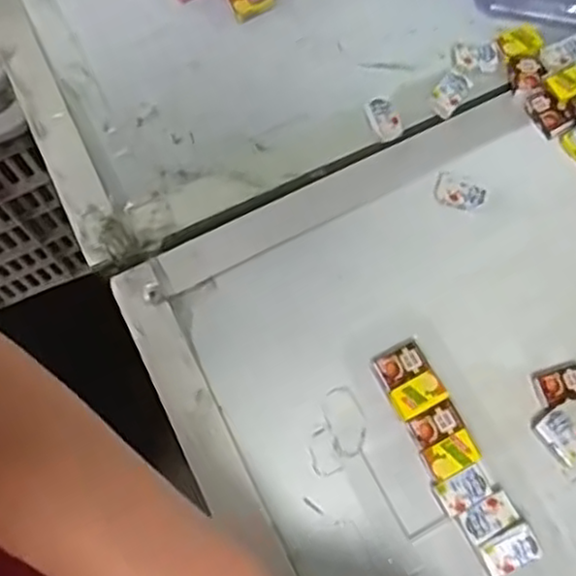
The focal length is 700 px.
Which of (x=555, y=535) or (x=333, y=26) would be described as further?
(x=333, y=26)

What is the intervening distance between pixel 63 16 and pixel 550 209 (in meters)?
0.320

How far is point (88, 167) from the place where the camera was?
0.419 m

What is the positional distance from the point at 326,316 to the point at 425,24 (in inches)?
7.98

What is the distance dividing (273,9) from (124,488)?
0.313 meters

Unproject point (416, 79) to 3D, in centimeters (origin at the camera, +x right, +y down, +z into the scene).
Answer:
(7.9, -12.7, 42.7)

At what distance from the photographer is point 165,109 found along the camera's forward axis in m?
0.430

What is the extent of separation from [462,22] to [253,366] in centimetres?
25.4

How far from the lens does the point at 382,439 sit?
35.1 cm

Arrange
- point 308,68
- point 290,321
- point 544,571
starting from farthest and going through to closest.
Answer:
point 308,68 > point 290,321 > point 544,571

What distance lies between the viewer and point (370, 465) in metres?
0.348

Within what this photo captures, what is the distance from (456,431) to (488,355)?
0.147ft

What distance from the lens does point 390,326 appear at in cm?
37.0

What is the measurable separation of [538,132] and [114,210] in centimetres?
24.9

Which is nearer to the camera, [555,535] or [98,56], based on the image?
[555,535]

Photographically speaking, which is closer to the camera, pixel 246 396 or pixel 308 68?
pixel 246 396

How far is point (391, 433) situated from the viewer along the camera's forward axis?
1.152ft

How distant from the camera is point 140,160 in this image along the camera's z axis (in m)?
0.418

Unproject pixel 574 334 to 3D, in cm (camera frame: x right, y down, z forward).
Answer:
(15.1, 2.4, 36.4)

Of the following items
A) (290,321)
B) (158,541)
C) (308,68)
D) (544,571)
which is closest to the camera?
(158,541)

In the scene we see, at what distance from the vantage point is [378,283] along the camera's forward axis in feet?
1.245

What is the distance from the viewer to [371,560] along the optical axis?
33.4 centimetres

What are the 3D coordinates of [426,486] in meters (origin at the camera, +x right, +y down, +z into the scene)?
(0.068, 0.098, 0.342)
